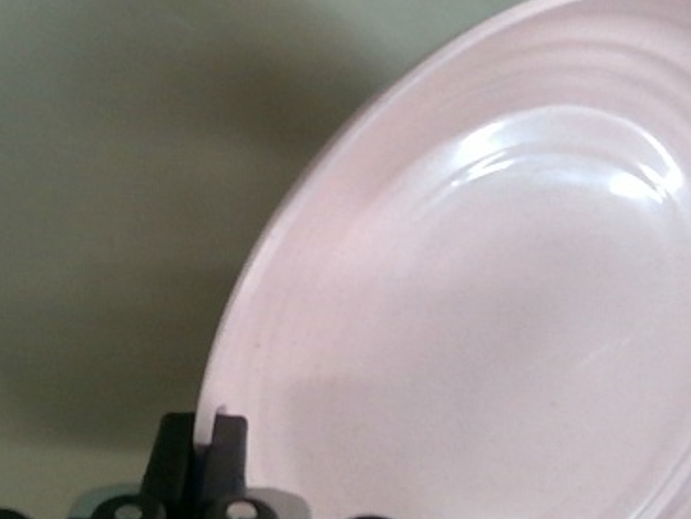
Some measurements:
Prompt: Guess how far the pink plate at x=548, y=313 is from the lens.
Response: 20.1 cm

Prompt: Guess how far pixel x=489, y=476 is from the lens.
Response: 21.1 cm

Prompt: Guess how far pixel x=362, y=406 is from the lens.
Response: 18.8 cm

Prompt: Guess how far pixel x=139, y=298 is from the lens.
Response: 29.5 cm

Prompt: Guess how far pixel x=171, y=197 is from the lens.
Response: 28.6 cm

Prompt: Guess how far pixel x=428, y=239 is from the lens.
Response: 18.1 cm

